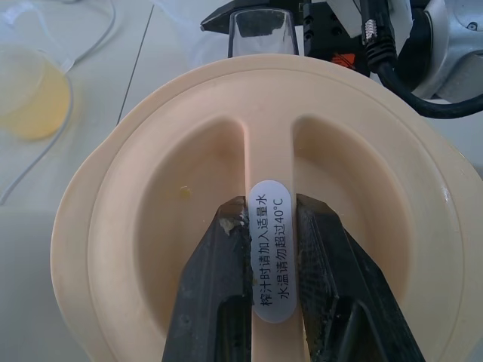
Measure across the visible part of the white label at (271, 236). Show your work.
Actual span ≈ 4.2 cm
Edge pixels: (269, 180), (276, 323)
Span in pixels = sqrt((276 - 269)^2 + (323 - 180)^2) = 143 px
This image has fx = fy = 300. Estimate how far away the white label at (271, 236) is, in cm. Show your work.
Depth = focal length * actual span / span in pixels = 300 * 4.2 / 143 = 8.8 cm
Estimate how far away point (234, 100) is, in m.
0.105
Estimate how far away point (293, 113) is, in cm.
10.3
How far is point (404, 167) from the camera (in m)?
0.097
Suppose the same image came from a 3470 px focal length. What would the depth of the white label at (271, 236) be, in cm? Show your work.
Depth = focal length * actual span / span in pixels = 3470 * 4.2 / 143 = 101.9 cm
